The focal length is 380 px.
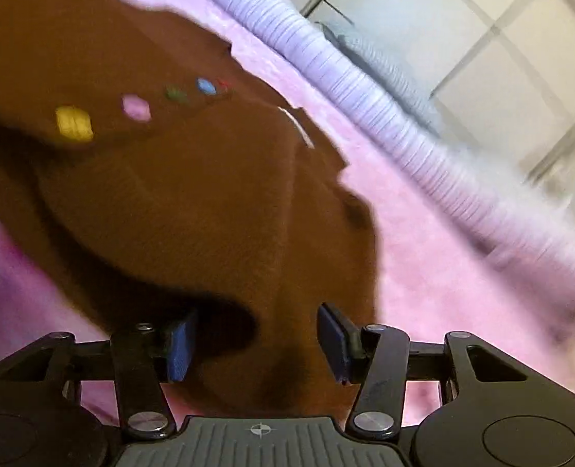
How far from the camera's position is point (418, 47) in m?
1.869

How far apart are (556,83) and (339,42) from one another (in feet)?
5.310

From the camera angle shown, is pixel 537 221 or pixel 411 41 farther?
pixel 411 41

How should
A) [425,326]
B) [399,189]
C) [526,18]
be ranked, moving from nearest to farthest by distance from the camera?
1. [425,326]
2. [399,189]
3. [526,18]

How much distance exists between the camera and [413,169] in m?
0.876

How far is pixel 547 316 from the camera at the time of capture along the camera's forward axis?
0.895 meters

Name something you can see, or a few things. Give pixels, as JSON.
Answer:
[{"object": "cardigan", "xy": [157, 182]}]

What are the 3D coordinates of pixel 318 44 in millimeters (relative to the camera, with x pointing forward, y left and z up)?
(874, -83, 469)

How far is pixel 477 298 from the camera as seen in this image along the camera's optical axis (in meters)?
0.662

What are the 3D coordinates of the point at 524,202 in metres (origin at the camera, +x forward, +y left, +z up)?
(0.846, -0.607, 0.073)

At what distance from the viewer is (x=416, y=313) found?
42.2cm

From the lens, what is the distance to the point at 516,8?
1590mm

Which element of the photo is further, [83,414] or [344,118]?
[344,118]

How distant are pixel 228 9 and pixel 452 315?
0.880 meters

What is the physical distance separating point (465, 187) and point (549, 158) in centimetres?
146.3

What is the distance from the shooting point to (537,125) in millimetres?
1780

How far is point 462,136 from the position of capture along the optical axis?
1982 millimetres

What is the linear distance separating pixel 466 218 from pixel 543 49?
1.587 metres
